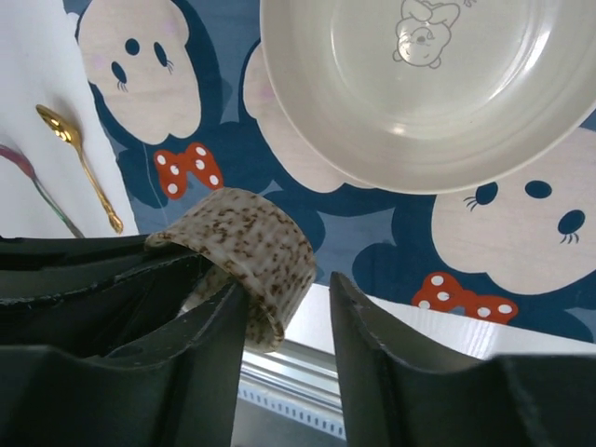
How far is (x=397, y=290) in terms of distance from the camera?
1.073ft

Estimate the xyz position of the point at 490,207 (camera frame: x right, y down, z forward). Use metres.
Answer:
(0.137, -0.014, 0.258)

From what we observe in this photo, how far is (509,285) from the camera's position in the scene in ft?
0.93

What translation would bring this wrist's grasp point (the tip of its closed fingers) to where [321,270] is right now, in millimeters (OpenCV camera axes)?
(27, 22, 203)

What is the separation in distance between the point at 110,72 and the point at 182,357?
13.76 inches

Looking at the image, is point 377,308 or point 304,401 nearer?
point 377,308

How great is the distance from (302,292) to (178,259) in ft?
0.18

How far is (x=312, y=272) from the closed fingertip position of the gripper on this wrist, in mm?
15

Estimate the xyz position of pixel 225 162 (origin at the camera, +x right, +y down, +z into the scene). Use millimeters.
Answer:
(-66, -59, 333)

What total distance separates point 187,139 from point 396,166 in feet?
0.63

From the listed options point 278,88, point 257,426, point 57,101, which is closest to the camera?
point 278,88

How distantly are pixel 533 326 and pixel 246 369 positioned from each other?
1.150ft

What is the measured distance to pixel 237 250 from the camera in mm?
133

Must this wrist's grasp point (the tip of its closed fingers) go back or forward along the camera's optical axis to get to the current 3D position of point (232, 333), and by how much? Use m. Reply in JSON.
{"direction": "back", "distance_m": 0.044}

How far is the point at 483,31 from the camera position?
206 millimetres

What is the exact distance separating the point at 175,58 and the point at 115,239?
20.5 cm

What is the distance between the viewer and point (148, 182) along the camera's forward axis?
0.39m

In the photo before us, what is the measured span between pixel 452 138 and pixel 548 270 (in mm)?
124

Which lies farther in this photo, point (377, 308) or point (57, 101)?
point (57, 101)

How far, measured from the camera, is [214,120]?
1.031ft

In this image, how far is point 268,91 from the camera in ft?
0.92

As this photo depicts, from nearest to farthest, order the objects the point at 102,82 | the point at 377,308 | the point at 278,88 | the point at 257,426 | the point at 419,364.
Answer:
the point at 419,364, the point at 377,308, the point at 278,88, the point at 102,82, the point at 257,426

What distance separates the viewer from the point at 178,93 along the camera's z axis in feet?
1.03

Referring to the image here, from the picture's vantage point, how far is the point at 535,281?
0.893 feet

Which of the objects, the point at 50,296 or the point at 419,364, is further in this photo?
the point at 50,296

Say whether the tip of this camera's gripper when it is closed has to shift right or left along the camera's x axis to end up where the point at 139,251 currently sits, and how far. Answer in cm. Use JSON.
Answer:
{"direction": "left", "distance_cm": 6.4}

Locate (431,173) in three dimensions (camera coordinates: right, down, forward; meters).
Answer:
(0.090, -0.036, 0.246)
